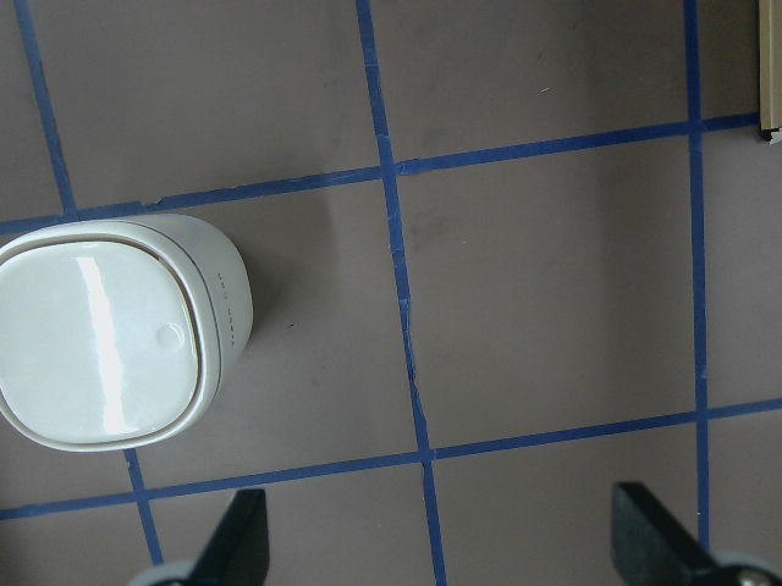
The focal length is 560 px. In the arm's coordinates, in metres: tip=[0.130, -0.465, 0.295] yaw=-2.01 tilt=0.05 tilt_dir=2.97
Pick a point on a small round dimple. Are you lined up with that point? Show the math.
Small round dimple: pixel (171, 333)
Spot straight below the gripper: (404, 312)
Gap right in the image ≈ -0.133 m
Gap up in the image ≈ 0.015 m, ignoring height (the point only appears below the landing spot because of the viewpoint)
Image right, in the arm's axes = (cos(yaw), sin(yaw)) = (cos(-2.01), sin(-2.01)) = (-0.425, -0.905)
Image up, in the arm's axes = (-sin(yaw), cos(yaw)) = (0.905, -0.425)
Move = gap right × image right + gap up × image up = -0.133 × (-0.425, -0.905) + 0.015 × (0.905, -0.425) = (0.070, 0.114) m
Target = tip + move = (0.130, -0.465) + (0.070, 0.114) = (0.200, -0.351) m
Distance to move = √(0.070² + 0.114²) = 0.134 m
Lined up (within 0.02 m)? 0.134 ≥ 0.02, so no
